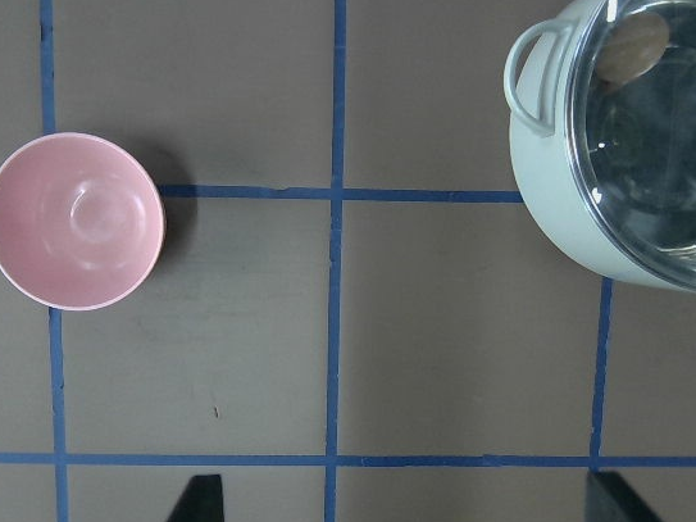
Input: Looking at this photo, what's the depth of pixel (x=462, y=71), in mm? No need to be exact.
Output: 498 mm.
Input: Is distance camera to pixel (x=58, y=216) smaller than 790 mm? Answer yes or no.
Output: Yes.
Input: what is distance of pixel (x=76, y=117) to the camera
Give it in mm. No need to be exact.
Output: 499 mm.
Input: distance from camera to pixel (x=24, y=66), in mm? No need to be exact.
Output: 495 mm.
